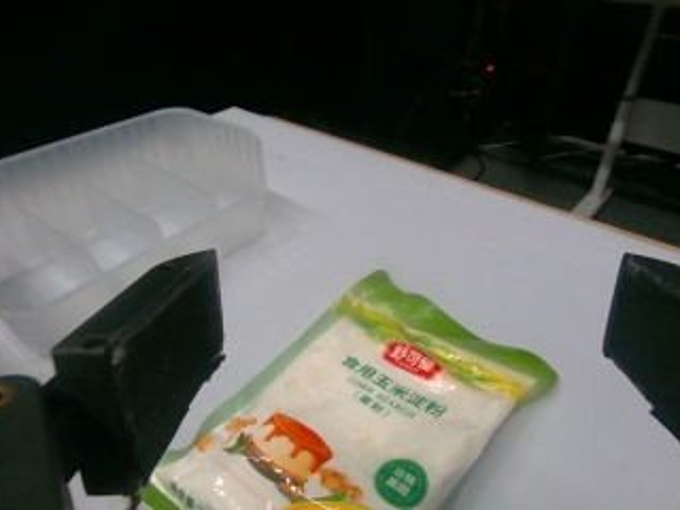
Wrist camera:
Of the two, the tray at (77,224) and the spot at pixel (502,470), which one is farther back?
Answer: the tray at (77,224)
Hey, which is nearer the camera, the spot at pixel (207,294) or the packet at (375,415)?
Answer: the spot at pixel (207,294)
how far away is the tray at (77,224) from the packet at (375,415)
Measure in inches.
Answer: approximately 13.4 inches
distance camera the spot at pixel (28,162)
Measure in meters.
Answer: approximately 0.396 meters
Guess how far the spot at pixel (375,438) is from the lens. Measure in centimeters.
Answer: approximately 24.0 centimeters
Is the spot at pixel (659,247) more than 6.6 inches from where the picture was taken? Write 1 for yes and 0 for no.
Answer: 1
